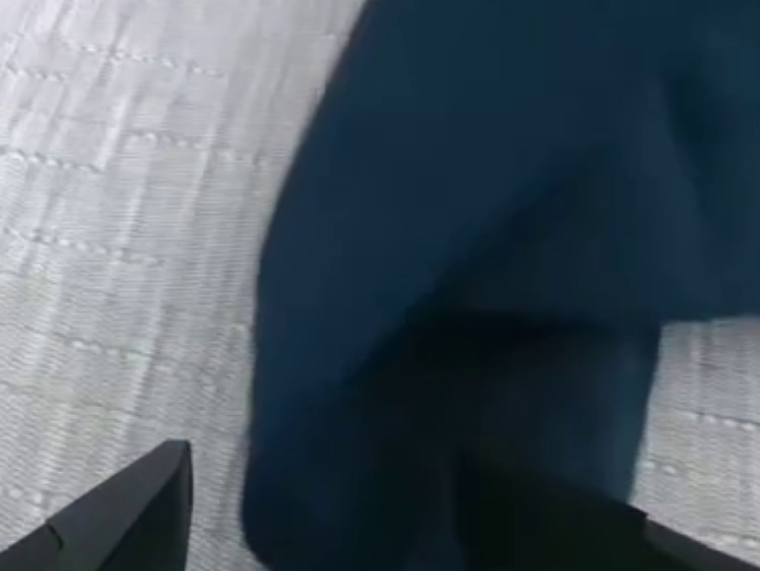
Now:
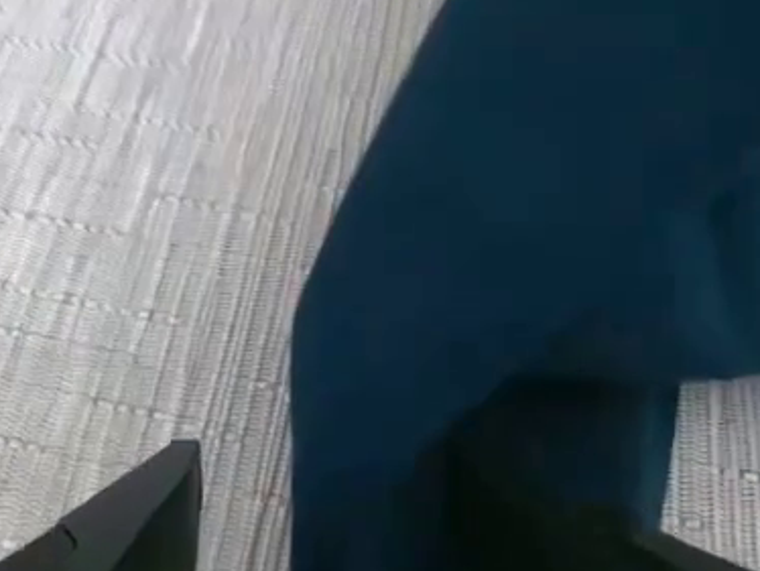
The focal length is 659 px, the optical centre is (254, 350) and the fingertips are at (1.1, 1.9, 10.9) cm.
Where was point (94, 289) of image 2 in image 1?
[68, 227]
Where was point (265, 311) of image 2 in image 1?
[242, 252]
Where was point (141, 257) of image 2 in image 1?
[116, 195]
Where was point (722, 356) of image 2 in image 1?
[698, 287]
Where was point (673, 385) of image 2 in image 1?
[654, 326]
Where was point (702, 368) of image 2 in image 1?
[675, 301]
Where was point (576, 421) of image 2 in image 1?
[554, 362]
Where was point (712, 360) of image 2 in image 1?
[685, 291]
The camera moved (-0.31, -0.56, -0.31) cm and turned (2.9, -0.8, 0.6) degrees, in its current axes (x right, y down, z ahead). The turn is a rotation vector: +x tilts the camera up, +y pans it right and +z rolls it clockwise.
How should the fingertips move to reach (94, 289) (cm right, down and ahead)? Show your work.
Match in image 1: (68, 227)
Lens distortion: small
Corrected for the turn = (68, 227) rotated by (-2.9, 0.8, -0.6) degrees = (78, 264)
Parallax in y = 264 - 289 = -25 px
Pixels from centre = 264 - 350 = -86 px
Depth = (focal length * move down - pixels from centre * move ahead) / parallax = (659 * (-0.56) - (-86) * (-0.31)) / (-25) = (-369.04 - 26.66) / (-25) = -395.7 / (-25) = 15.8 cm
Right of the camera = (x - centre x) * depth / focal length = (94 - 254) * 15.8 / 659 = -3.8 cm
Down from the camera = (y - centre y) * depth / focal length = (289 - 350) * 15.8 / 659 = -1.5 cm
From the fingertips = (right, down, depth) - fingertips = (-3.8, -1.5, 15.8) - (1.1, 1.9, 10.9) = (-4.9, -3.4, 4.9) cm
Between the fingers? no
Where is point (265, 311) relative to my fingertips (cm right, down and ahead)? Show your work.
Match in image 1: (242, 252)
Lens distortion: small
Corrected for the turn = (242, 252) rotated by (-2.9, 0.8, -0.6) degrees = (250, 286)
Parallax in y = 286 - 311 = -25 px
Pixels from centre = 286 - 350 = -64 px
Depth = (focal length * move down - pixels from centre * move ahead) / parallax = (659 * (-0.56) - (-64) * (-0.31)) / (-25) = (-369.04 - 19.84) / (-25) = -388.88 / (-25) = 15.6 cm
Right of the camera = (x - centre x) * depth / focal length = (265 - 254) * 15.6 / 659 = 0.3 cm
Down from the camera = (y - centre y) * depth / focal length = (311 - 350) * 15.6 / 659 = -0.9 cm
From the fingertips = (right, down, depth) - fingertips = (0.3, -0.9, 15.6) - (1.1, 1.9, 10.9) = (-0.8, -2.8, 4.7) cm
Between the fingers? no
